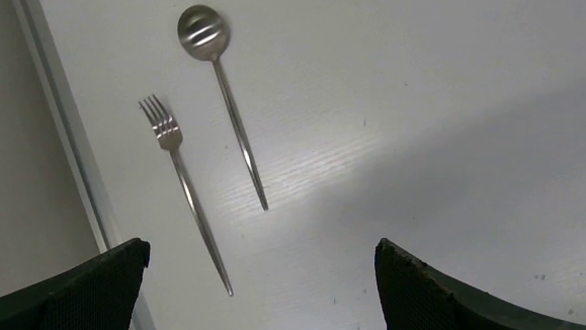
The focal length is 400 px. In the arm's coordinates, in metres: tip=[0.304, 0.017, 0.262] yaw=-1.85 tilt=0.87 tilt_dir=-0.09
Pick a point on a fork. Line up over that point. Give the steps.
Fork: pixel (166, 129)
Going straight down, the gripper lands at: (324, 211)
Gap right in the picture ≈ -0.167 m
Gap up in the picture ≈ 0.085 m
Picture right, in the arm's axes = (cos(yaw), sin(yaw)) = (cos(-1.85), sin(-1.85)) = (-0.276, -0.961)
Picture up, in the arm's axes = (-sin(yaw), cos(yaw)) = (0.961, -0.276)
Move = gap right * picture right + gap up * picture up = -0.167 * (-0.276, -0.961) + 0.085 * (0.961, -0.276) = (0.128, 0.137) m
New position = tip + move = (0.304, 0.017) + (0.128, 0.137) = (0.432, 0.154) m
Length of the move = sqrt(0.128^2 + 0.137^2) = 0.187 m
Lined up before the move (within 0.02 m)? 0.187 >= 0.02, so no
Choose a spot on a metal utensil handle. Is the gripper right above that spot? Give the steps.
Metal utensil handle: pixel (179, 167)
Going straight down, the gripper lands at: (324, 211)
Gap right in the picture ≈ -0.153 m
Gap up in the picture ≈ 0.045 m
Picture right, in the arm's axes = (cos(yaw), sin(yaw)) = (cos(-1.85), sin(-1.85)) = (-0.276, -0.961)
Picture up, in the arm's axes = (-sin(yaw), cos(yaw)) = (0.961, -0.276)
Move = gap right * picture right + gap up * picture up = -0.153 * (-0.276, -0.961) + 0.045 * (0.961, -0.276) = (0.085, 0.135) m
New position = tip + move = (0.304, 0.017) + (0.085, 0.135) = (0.389, 0.152) m
Length of the move = sqrt(0.085^2 + 0.135^2) = 0.160 m
Lined up (within 0.02 m)? 0.160 >= 0.02, so no
